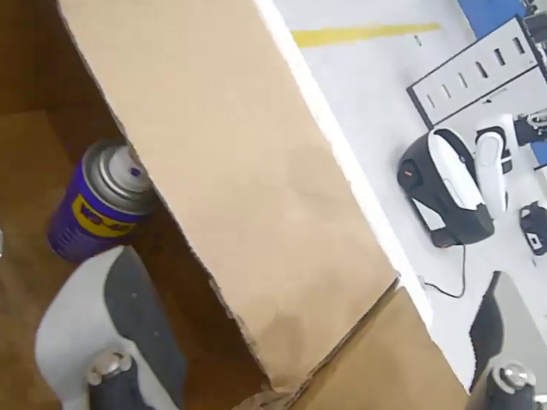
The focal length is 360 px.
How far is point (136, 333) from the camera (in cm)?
9.2
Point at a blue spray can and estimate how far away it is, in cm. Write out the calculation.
Position in the image: (104, 202)
Edge pixels: (71, 179), (127, 234)
Size in pixels = √((127 - 71)² + (234 - 179)²) = 78 px
Actual size ≈ 4.0 cm
Distance from the camera = focal length × actual size / size in pixels = 360 × 4.0 / 78 = 18.5 cm
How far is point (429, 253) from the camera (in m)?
2.016
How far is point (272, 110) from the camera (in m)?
0.209
